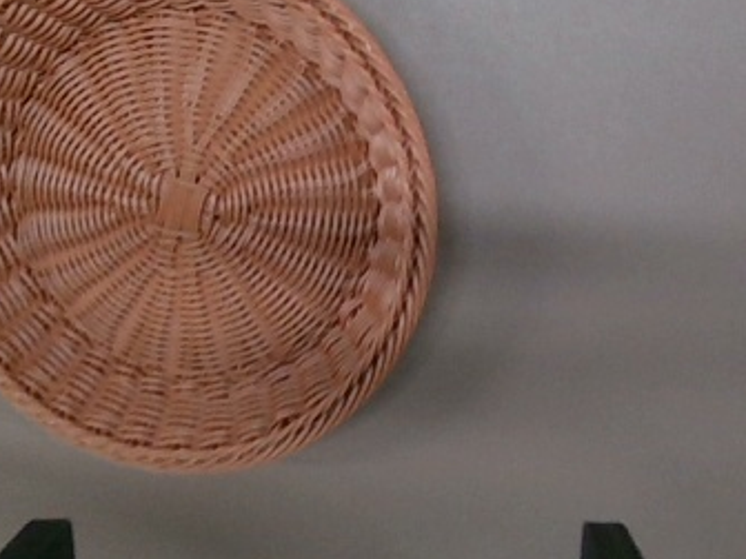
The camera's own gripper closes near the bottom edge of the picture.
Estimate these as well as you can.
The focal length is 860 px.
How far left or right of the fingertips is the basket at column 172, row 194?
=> Best guess: 0.118 metres left.
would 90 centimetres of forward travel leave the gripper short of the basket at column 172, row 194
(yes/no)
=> No
